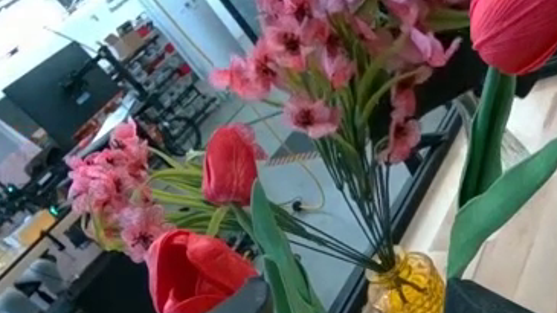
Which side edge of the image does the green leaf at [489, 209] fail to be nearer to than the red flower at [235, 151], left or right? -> left
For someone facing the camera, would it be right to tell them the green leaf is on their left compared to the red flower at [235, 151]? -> yes
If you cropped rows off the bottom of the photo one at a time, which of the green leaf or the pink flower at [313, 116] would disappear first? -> the green leaf
